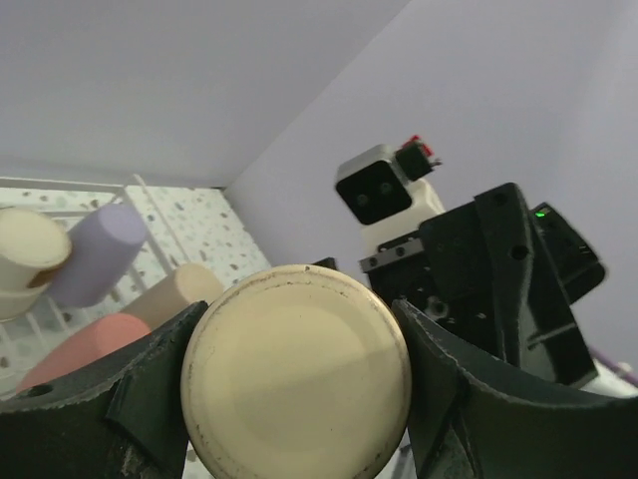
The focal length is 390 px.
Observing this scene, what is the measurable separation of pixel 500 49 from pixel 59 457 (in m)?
0.85

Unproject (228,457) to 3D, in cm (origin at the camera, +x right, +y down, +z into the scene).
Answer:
(-2.6, 5.8, 10.3)

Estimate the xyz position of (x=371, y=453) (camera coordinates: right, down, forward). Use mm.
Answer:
(13, 59, 108)

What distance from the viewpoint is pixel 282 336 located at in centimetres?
11.1

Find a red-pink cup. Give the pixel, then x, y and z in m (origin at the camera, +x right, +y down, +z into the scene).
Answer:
(85, 344), at (-0.189, 0.080, 0.303)

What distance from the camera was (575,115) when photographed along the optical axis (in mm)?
679

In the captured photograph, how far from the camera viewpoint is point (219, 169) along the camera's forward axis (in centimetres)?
87.0

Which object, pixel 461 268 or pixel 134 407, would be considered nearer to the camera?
pixel 134 407

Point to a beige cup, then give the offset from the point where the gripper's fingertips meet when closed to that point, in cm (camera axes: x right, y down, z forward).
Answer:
(179, 291), offset (-13.1, 2.2, 22.2)

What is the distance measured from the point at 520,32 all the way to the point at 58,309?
2.797 feet

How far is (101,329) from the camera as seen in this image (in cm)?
30.9

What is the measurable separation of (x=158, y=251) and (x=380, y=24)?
63.3 cm

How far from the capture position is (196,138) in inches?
28.50

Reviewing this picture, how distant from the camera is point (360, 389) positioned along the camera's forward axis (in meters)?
0.11

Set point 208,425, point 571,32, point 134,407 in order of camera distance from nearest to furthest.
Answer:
point 134,407, point 208,425, point 571,32

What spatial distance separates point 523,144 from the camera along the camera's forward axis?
71.6 cm

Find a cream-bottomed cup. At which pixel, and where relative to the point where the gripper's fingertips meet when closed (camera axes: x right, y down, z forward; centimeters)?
(25, 249), offset (-24.4, -1.8, 17.4)

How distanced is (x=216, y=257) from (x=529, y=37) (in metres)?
0.71

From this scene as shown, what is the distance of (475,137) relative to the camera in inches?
29.53

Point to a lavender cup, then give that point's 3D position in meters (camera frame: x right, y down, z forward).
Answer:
(95,254), at (-0.229, 0.012, 0.384)

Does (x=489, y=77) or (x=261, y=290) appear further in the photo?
(x=489, y=77)
